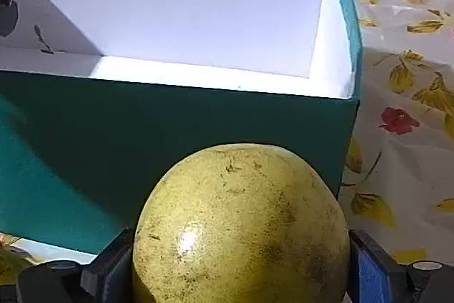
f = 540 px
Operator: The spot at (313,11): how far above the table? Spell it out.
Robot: fifty-three millimetres
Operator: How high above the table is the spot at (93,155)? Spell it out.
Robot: sixty-six millimetres
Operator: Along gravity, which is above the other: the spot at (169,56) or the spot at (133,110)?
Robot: the spot at (133,110)
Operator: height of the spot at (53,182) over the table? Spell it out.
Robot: forty-five millimetres
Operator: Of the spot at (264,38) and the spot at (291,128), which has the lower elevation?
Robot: the spot at (264,38)
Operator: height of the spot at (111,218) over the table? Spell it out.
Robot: twenty-eight millimetres
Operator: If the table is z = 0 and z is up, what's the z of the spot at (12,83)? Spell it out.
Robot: ninety-eight millimetres
